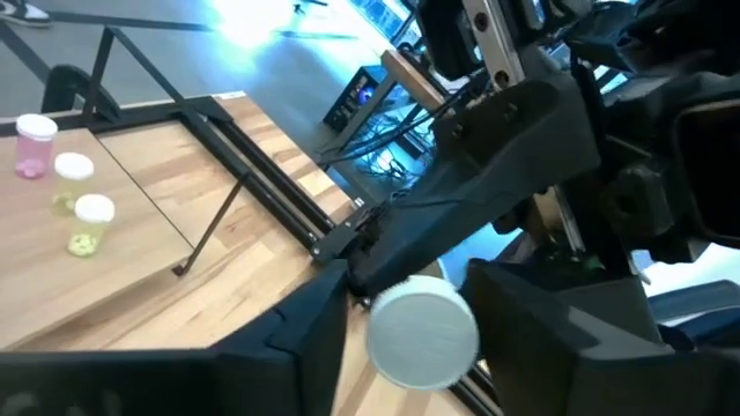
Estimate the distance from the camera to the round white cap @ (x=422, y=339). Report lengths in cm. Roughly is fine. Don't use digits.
Nine centimetres

